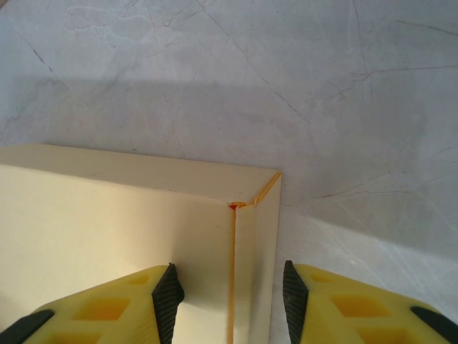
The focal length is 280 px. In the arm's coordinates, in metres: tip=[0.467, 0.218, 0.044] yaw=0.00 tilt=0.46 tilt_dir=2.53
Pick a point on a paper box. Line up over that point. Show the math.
Paper box: at (89, 218)
Where the gripper would land: (230, 279)
Error right in the image ≈ -0.051 m
Error up in the image ≈ 0.017 m
Image right, in the arm's axes = (cos(yaw), sin(yaw)) = (cos(0.00), sin(0.00)) = (1.000, 0.000)
Image up, in the arm's axes = (-sin(yaw), cos(yaw)) = (0.000, 1.000)
Move = error right * image right + error up * image up = -0.051 * (1.000, 0.000) + 0.017 * (0.000, 1.000) = (-0.051, 0.017) m
New position = tip + move = (0.467, 0.218) + (-0.051, 0.017) = (0.416, 0.235) m
Length of the move = sqrt((-0.051)^2 + 0.017^2) = 0.054 m
Lined up already (within 0.02 m)? 0.054 >= 0.02, so no
